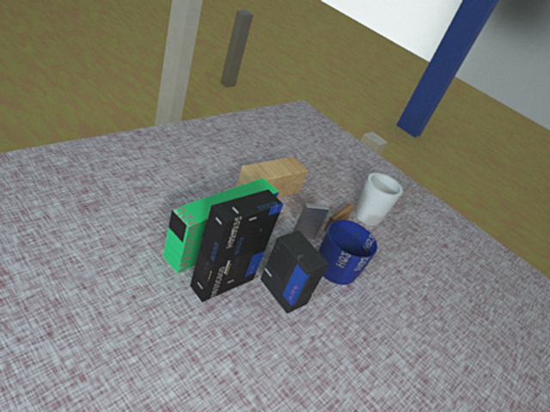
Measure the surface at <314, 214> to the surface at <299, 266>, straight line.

4.8 inches.

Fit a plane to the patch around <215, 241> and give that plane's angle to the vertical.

0°.

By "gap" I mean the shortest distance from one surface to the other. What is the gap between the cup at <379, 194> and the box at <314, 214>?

3.5 inches.

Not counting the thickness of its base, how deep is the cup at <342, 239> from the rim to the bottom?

2.0 inches.

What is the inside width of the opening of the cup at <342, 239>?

2.4 inches.

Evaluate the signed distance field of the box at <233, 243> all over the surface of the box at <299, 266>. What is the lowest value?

0.3 inches.

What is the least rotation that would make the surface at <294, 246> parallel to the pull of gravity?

89°.

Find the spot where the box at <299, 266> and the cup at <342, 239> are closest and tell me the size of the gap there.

1.7 inches.

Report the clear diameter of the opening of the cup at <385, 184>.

1.8 inches.

